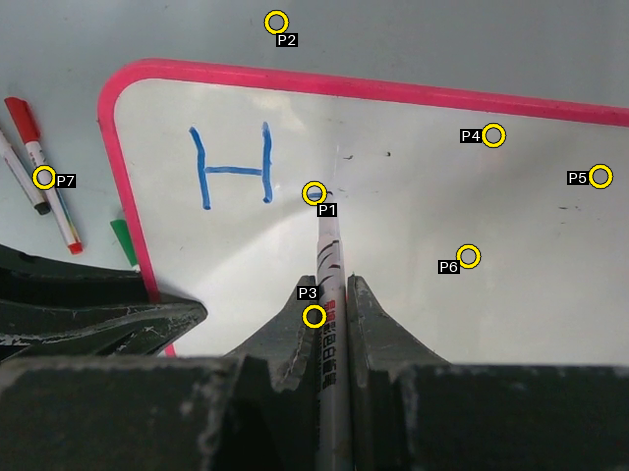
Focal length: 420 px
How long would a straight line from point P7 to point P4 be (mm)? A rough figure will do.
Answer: around 357 mm
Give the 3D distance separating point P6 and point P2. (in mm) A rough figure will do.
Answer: around 293 mm
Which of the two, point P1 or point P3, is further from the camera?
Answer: point P1
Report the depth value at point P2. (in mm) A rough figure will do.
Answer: around 386 mm
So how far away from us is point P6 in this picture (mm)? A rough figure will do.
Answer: around 210 mm
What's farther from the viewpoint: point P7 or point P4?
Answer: point P7
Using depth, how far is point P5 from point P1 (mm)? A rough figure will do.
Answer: around 124 mm
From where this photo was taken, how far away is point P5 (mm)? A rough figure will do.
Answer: around 175 mm
